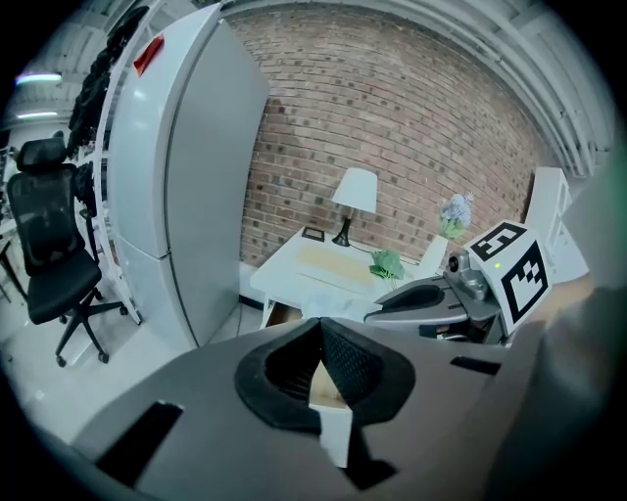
[request] Which has the larger distance to the camera, point (329, 313) or point (224, 152)?
[reply] point (224, 152)
[request] For the log: distance between point (362, 305) and point (191, 235)?
[reply] 0.636 m
[request] What distance is there between point (329, 313) and point (181, 296)?
[reply] 0.666 m
[request] Let me know the depth of point (362, 305).
[reply] 0.157 m
[request] Figure out whether point (245, 129) or point (181, 296) is nearer the camera.
[reply] point (181, 296)
[request] What depth would a depth sensor at the camera report for point (368, 207)?
[reply] 0.600 m
[request] what depth is point (191, 235) at
[reply] 0.477 m
